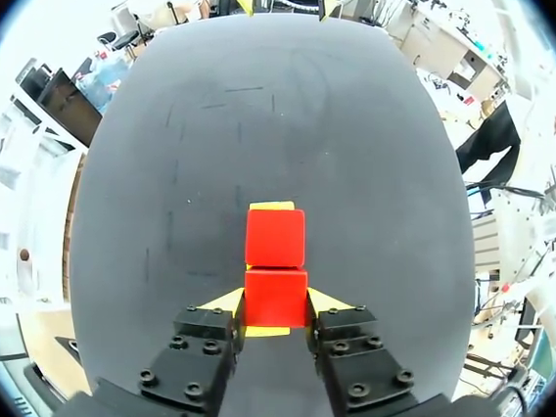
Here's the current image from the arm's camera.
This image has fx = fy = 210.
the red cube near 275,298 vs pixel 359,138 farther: pixel 359,138
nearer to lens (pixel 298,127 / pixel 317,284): pixel 317,284
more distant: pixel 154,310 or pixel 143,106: pixel 143,106
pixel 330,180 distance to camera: 9.7 inches
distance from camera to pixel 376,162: 10.1 inches
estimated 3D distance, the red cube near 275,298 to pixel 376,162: 9.4 inches
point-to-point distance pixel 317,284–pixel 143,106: 15.5 inches
